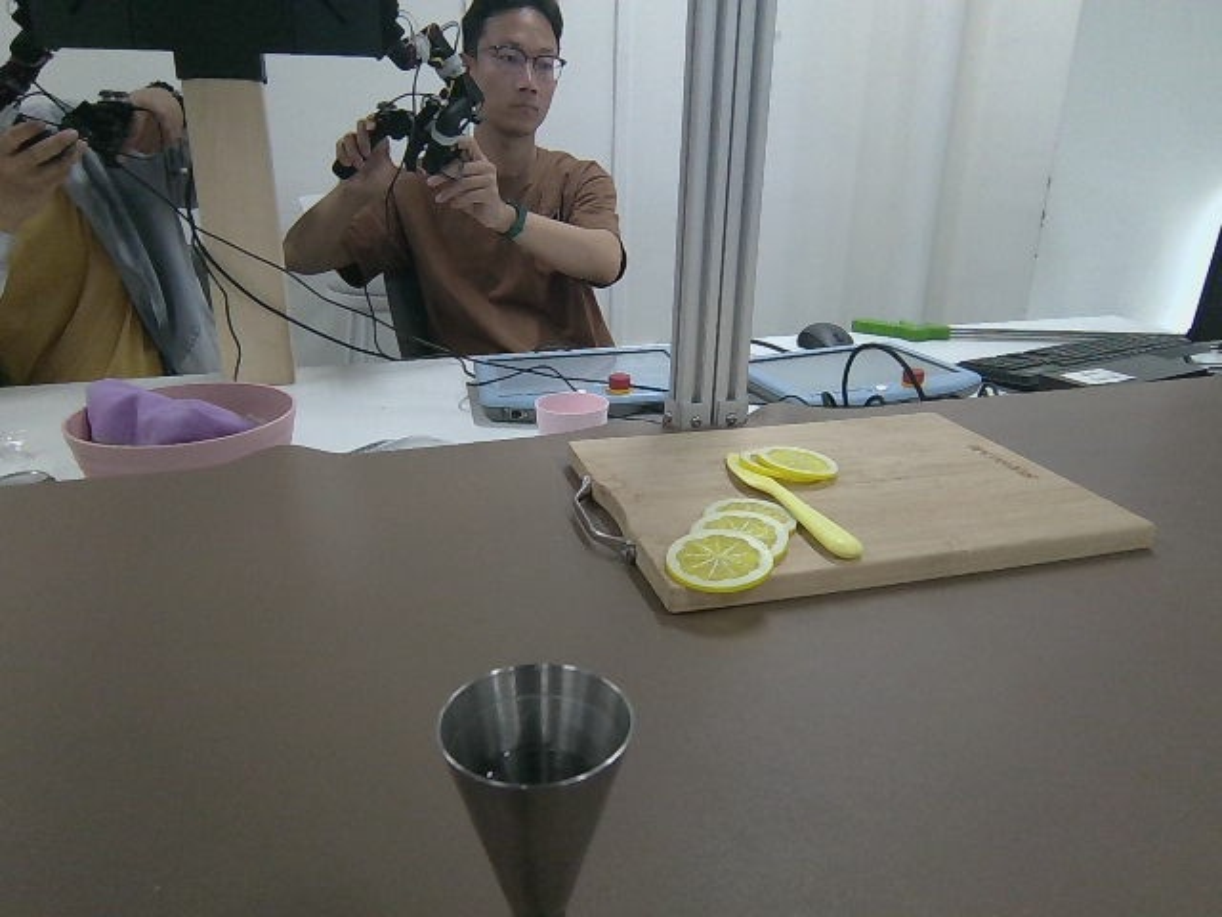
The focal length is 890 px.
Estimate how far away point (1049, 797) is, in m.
0.353
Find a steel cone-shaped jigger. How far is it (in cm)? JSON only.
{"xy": [531, 736], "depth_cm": 23.1}
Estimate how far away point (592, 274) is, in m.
1.544
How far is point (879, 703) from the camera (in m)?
0.409
